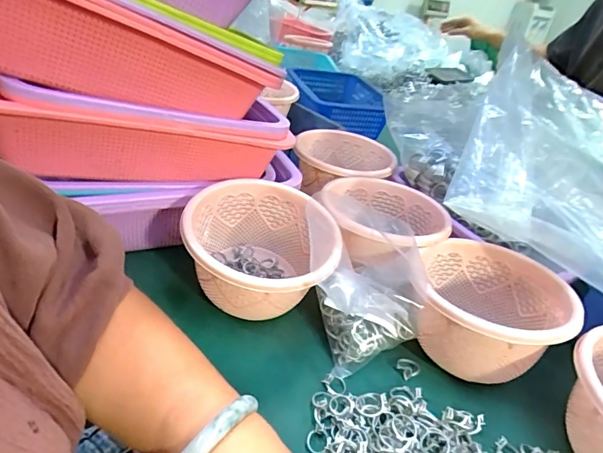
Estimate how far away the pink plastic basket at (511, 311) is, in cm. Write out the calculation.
Opposite edges: (418, 315), (585, 315)
True span ≈ 16.0 cm
Span in pixels = 585 - 418 = 167 px
Focal length ≈ 420 px
Distance from the camera = focal length × true span / span in pixels = 420 × 16.0 / 167 = 40.2 cm
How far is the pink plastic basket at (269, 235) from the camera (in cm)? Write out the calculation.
Opposite edges: (183, 243), (343, 244)
True span ≈ 15.9 cm
Span in pixels = √((343 - 183)² + (244 - 243)²) = 160 px
Distance from the camera = focal length × true span / span in pixels = 420 × 15.9 / 160 = 41.7 cm
